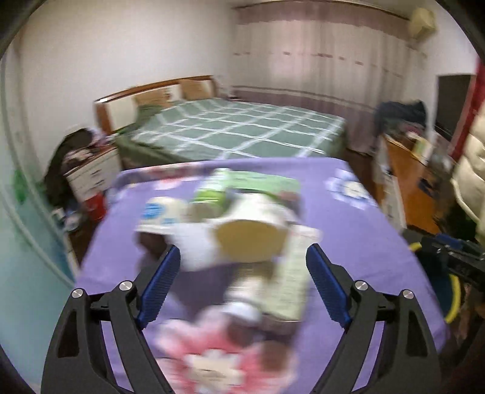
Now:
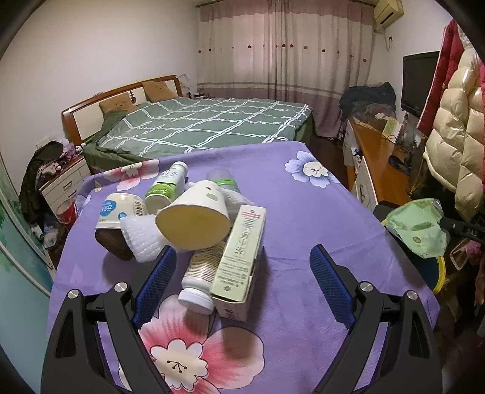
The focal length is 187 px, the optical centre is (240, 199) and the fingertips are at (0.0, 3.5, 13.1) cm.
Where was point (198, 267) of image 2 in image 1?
[246, 281]
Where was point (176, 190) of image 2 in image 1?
[223, 198]
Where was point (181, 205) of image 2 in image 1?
[246, 220]
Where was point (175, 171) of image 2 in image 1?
[223, 179]
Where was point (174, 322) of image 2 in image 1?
[214, 331]
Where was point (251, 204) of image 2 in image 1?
[301, 223]
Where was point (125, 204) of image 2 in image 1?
[171, 209]
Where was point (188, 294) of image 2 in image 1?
[236, 307]
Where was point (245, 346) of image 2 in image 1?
[282, 358]
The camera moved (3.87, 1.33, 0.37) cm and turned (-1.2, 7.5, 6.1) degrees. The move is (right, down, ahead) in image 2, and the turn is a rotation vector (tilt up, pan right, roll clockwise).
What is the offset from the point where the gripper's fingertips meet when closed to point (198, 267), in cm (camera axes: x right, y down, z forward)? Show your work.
Match in image 1: (246, 281)
Lens distortion: too large to triangulate
Depth by eye ≈ 18.8 cm
Right of the camera ≈ -4.5 cm
Down from the camera ≈ 7.3 cm
Offset = (right, down, depth) - fingertips = (-4.5, 7.3, 18.8) - (0.0, 3.5, 13.1) = (-4.5, 3.8, 5.7) cm
Between the fingers? no
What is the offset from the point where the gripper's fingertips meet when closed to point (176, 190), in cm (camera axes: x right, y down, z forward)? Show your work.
Match in image 1: (223, 198)
Lens distortion: too large to triangulate
Depth by eye ≈ 30.6 cm
Right of the camera ≈ -11.0 cm
Down from the camera ≈ -1.6 cm
Offset = (right, down, depth) - fingertips = (-11.0, -1.6, 30.6) - (0.0, 3.5, 13.1) = (-11.0, -5.1, 17.5) cm
Between the fingers? no
